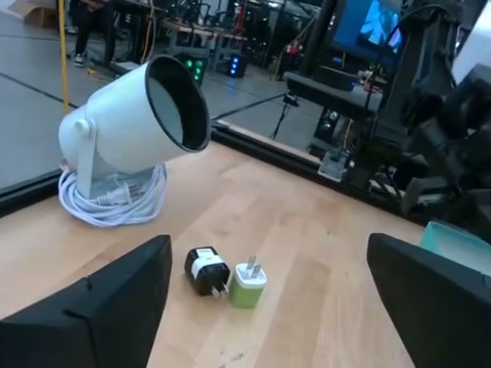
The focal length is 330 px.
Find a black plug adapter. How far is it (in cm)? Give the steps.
Location: (207, 269)
Endpoints: (196, 249), (219, 294)
Size in the image = √((219 − 196)² + (294 − 249)²) = 51 px
Physical size ≈ 5.1 cm
Depth = focal length × physical size ÷ size in the image = 330 × 5.1 ÷ 51 = 33.0 cm
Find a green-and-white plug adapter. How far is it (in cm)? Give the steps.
Location: (248, 285)
Endpoints: (236, 307), (255, 264)
Size in the image = √((255 − 236)² + (307 − 264)²) = 47 px
Physical size ≈ 4.7 cm
Depth = focal length × physical size ÷ size in the image = 330 × 4.7 ÷ 47 = 33.0 cm
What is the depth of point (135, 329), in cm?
7.9
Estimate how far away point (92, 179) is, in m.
0.381
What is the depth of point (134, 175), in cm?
40.8
